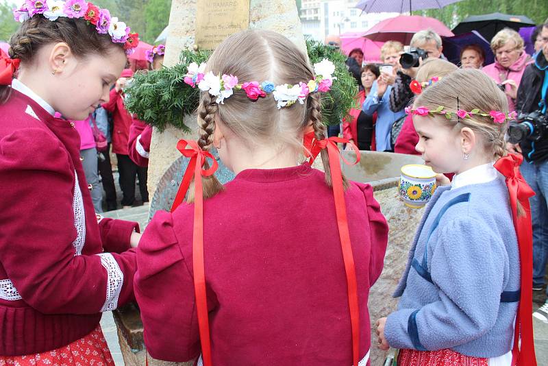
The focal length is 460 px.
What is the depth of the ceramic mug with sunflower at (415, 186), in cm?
210.4
